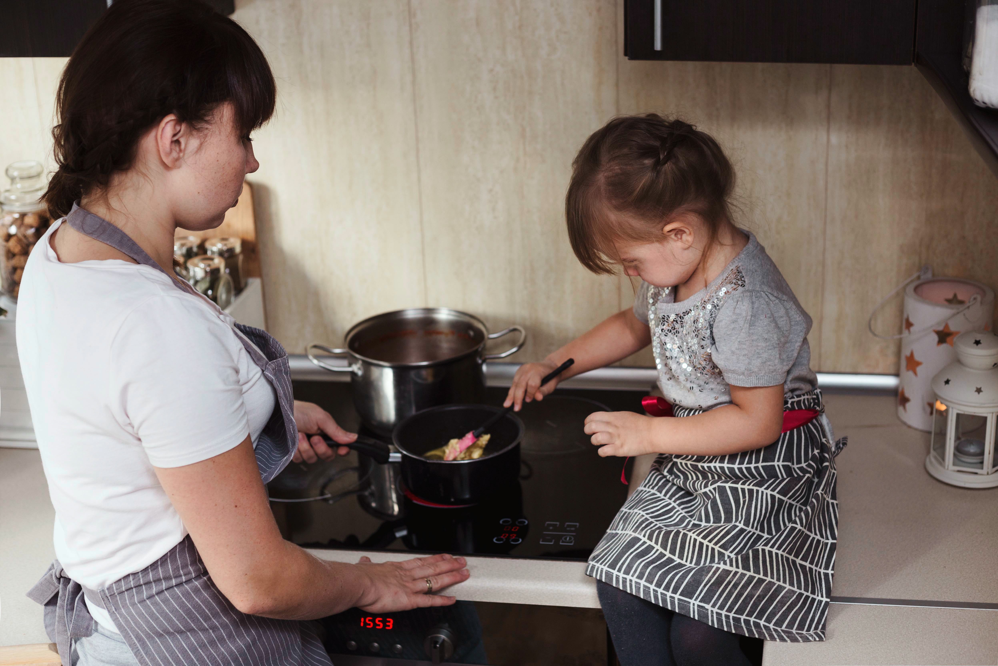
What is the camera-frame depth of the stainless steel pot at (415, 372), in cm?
151.2
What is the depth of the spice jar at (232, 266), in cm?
168.7
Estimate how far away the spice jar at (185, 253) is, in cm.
168.6
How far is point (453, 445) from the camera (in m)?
1.362
